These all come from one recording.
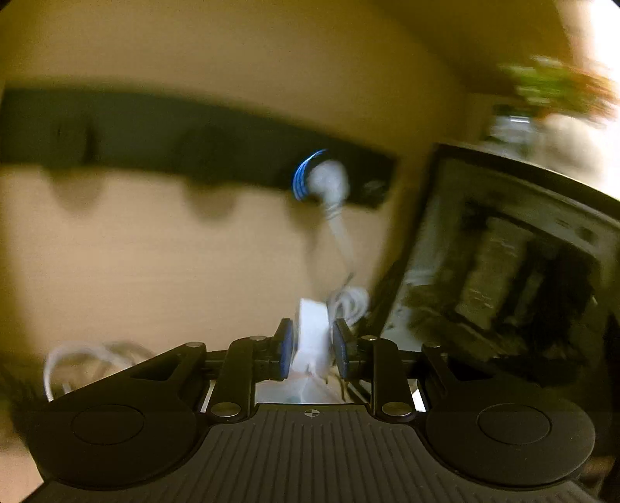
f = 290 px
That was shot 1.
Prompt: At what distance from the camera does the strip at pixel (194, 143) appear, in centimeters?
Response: The depth is 25.6 cm.

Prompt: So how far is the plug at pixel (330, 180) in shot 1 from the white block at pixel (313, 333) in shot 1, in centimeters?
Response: Best guess: 20.5 cm.

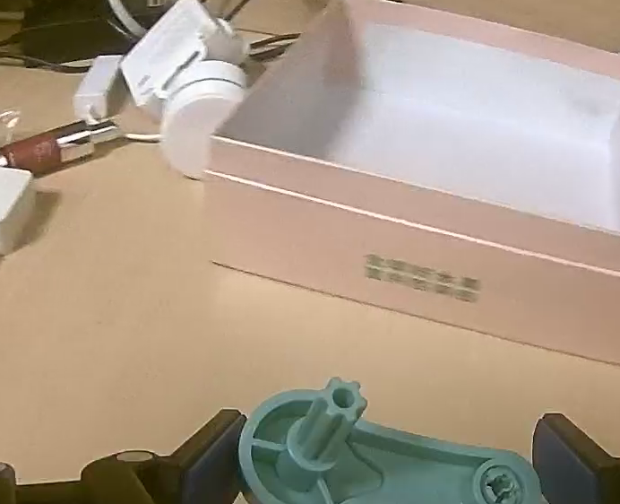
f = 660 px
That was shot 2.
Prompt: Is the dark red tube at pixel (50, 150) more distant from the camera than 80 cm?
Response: no

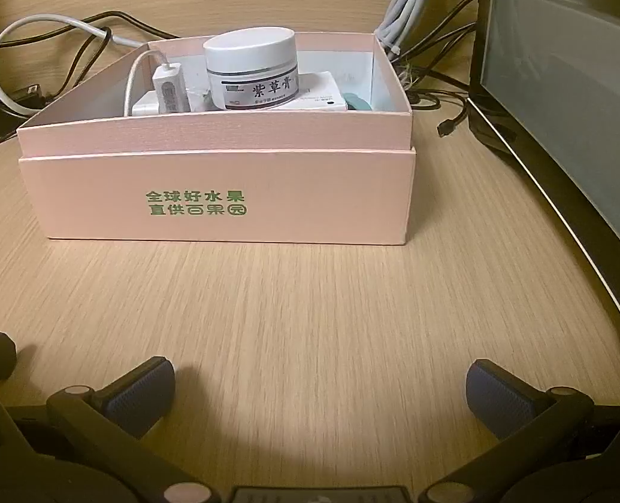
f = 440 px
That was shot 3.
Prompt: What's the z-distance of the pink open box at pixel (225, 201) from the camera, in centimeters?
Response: 20.4 cm, roughly.

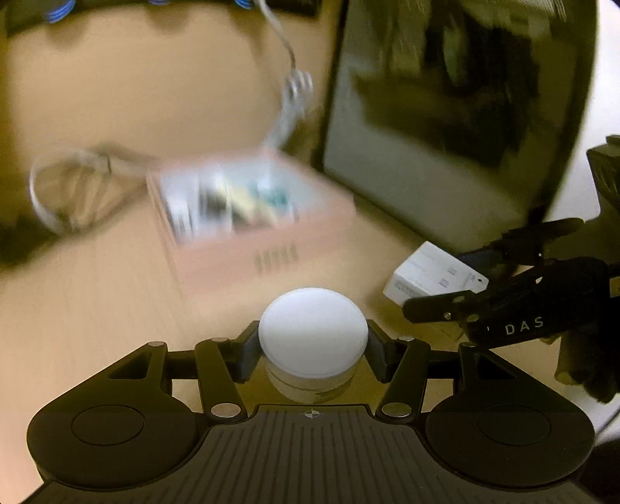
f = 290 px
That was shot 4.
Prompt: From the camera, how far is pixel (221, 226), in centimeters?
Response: Close to 34.5 cm.

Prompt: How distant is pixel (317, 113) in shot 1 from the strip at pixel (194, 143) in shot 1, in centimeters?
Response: Somewhere around 15.1 cm.

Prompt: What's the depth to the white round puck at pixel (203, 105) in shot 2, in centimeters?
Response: The white round puck at pixel (203, 105) in shot 2 sits about 33.1 cm away.

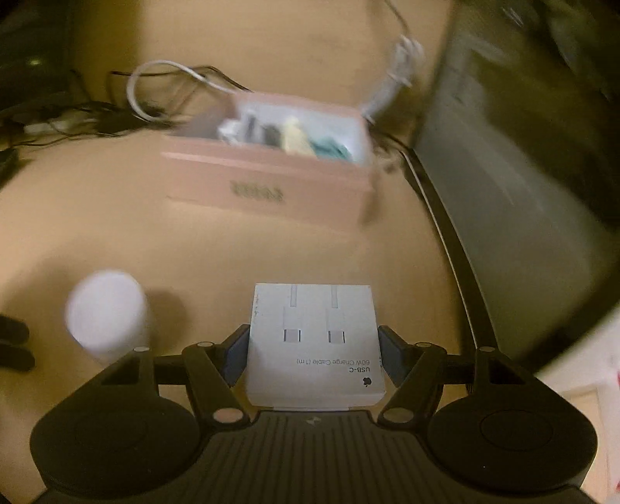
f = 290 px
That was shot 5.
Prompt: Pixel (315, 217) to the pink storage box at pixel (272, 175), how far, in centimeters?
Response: Looks like 5.8 cm.

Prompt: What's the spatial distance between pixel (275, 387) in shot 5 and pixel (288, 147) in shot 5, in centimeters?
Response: Around 29.8 cm.

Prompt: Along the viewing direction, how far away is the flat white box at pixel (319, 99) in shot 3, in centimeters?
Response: It's roughly 25.4 cm from the lens.

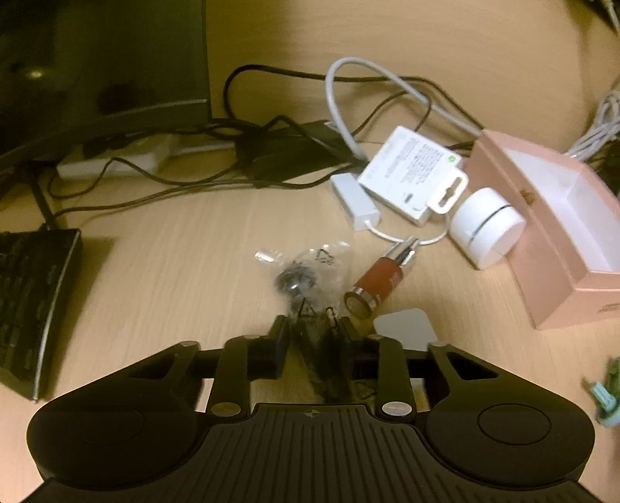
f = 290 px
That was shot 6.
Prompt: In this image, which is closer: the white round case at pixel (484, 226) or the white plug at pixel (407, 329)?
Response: the white plug

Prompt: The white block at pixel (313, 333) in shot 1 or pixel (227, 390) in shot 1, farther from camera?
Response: the white block at pixel (313, 333) in shot 1

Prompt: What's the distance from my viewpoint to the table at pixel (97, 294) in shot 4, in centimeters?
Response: The table at pixel (97, 294) in shot 4 sits about 23.3 cm away.

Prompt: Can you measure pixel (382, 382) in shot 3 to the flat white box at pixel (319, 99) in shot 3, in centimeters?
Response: Around 17.1 cm.

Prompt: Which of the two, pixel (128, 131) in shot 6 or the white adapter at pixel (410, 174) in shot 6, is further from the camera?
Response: My answer is the white adapter at pixel (410, 174) in shot 6.

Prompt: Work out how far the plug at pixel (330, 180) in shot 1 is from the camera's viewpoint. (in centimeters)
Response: That's 29.5 cm.

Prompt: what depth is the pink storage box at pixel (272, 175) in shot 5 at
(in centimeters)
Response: The camera is 24.3 cm from the pink storage box at pixel (272, 175) in shot 5.

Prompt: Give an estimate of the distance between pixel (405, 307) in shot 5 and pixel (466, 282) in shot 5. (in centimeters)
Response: 5.4 cm or so.

